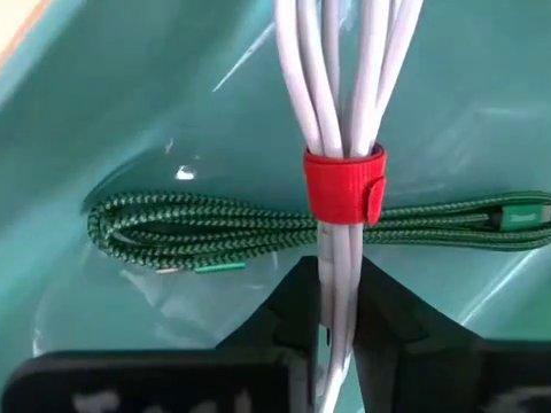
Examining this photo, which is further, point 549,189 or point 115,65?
point 549,189

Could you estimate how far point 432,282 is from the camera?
0.490 feet

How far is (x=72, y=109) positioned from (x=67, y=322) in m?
0.07

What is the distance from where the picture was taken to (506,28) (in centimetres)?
12.2

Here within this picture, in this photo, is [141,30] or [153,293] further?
[153,293]

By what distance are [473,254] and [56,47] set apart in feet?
0.54

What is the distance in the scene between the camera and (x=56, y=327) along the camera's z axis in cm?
13.6

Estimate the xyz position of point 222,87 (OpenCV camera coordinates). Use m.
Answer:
(-0.017, -0.038, 0.120)

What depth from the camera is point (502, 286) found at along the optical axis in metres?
0.15

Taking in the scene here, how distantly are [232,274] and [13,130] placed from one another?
8.2 cm

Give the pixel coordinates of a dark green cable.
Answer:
(209, 224)

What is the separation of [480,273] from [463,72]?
0.269 feet

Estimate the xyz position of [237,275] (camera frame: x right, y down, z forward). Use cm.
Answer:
(-1.4, 2.6, 13.8)

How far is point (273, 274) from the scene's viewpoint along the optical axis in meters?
0.14

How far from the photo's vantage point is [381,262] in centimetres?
14.4

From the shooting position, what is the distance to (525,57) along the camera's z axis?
12.5cm

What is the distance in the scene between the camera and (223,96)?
120 mm

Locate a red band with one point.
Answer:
(343, 184)
